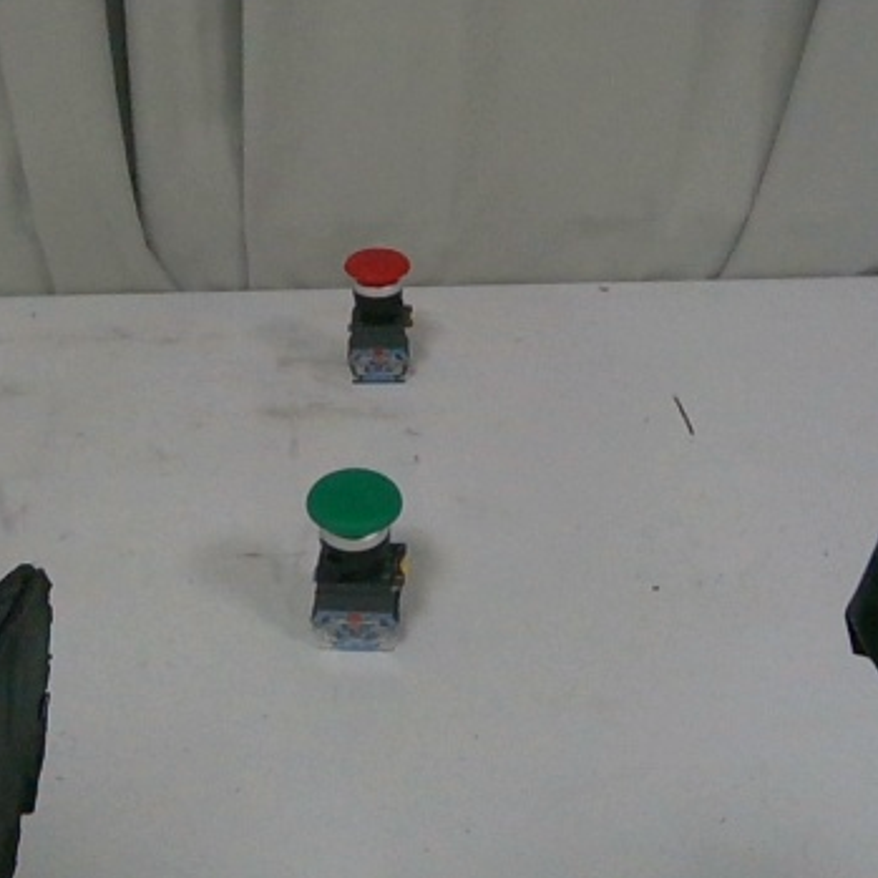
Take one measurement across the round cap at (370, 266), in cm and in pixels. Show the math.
Physical size ≈ 3.6 cm
Edge pixels: (345, 266), (408, 266)
Size in the image = 408 − 345 = 63 px
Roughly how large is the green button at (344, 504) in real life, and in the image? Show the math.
Physical size ≈ 3.6 cm
Edge pixels: (308, 504), (401, 504)
Size in the image = 401 − 308 = 93 px
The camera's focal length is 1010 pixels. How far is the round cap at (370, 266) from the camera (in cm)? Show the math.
Distance = focal length × physical size / size in the image = 1010 × 3.6 / 63 = 57.7 cm
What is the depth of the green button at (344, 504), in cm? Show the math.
Distance = focal length × physical size / size in the image = 1010 × 3.6 / 93 = 39.1 cm
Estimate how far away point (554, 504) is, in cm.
50.3
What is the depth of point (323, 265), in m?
0.696
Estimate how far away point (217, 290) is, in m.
0.712
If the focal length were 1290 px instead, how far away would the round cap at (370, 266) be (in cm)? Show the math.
Distance = focal length × physical size / size in the image = 1290 × 3.6 / 63 = 73.7 cm
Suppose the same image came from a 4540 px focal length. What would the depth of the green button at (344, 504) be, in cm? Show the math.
Distance = focal length × physical size / size in the image = 4540 × 3.6 / 93 = 175.7 cm
